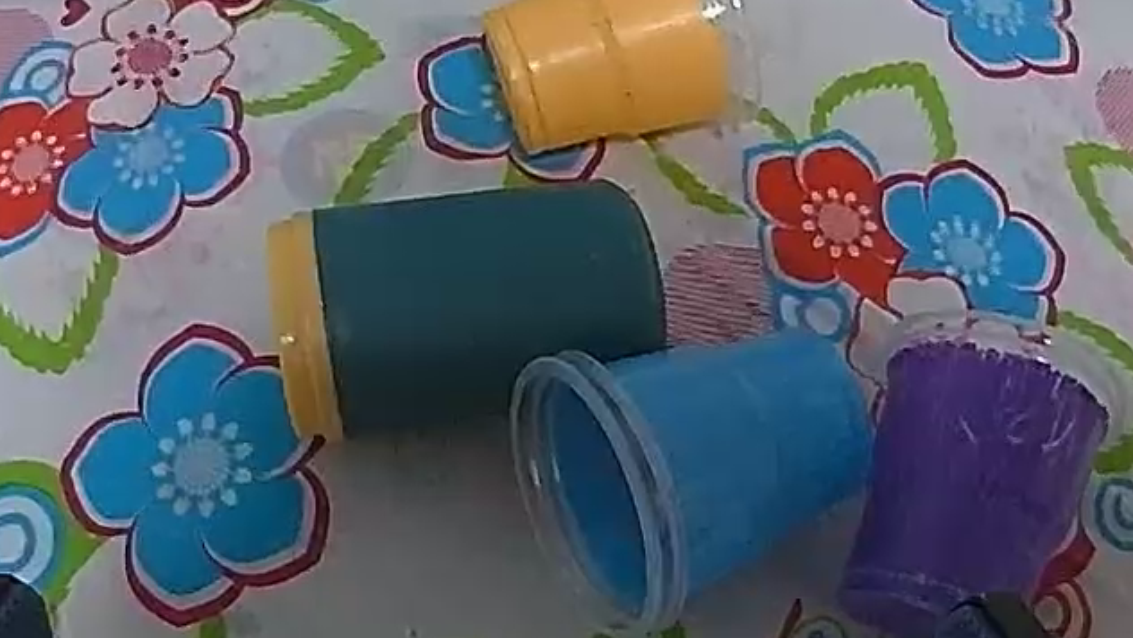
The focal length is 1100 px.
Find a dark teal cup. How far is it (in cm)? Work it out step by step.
Location: (474, 300)
Opposite edges: (274, 329), (661, 288)
Size in pixels = sqrt((661 - 274)^2 + (329 - 288)^2) = 389 px
True size: about 10.8 cm
Distance from the camera = focal length * true size / size in pixels = 1100 * 10.8 / 389 = 30.5 cm
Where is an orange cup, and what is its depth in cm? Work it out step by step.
Location: (615, 65)
Opposite edges: (498, 91), (720, 19)
Size in pixels = sqrt((720 - 498)^2 + (91 - 19)^2) = 233 px
True size: about 7.7 cm
Distance from the camera = focal length * true size / size in pixels = 1100 * 7.7 / 233 = 36.4 cm
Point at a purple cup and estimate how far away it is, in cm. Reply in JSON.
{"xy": [976, 481], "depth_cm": 26.6}
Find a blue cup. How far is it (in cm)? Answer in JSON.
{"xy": [696, 481], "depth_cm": 26.0}
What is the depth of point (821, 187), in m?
0.389
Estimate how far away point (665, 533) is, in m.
0.253
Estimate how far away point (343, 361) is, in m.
0.295
